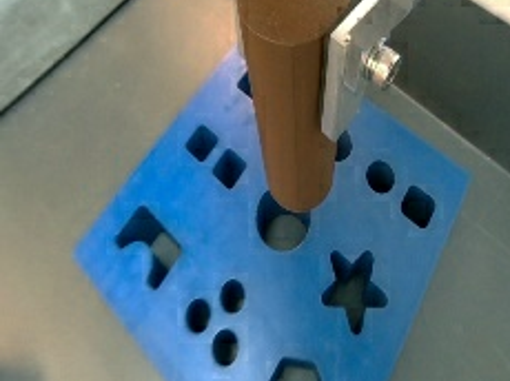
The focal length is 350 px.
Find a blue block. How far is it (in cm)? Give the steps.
Pixel: (187, 222)
Endpoints: (116, 195), (413, 318)
Size in the image = sqrt((413 - 116)^2 + (318 - 195)^2) = 321 px
Real size: about 24.3 cm
Distance = focal length * real size / size in the image = 350 * 24.3 / 321 = 26.5 cm
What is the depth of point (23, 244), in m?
0.332
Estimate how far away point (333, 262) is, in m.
0.271
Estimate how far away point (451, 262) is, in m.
0.303
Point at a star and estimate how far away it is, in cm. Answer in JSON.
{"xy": [353, 289], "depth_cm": 29.1}
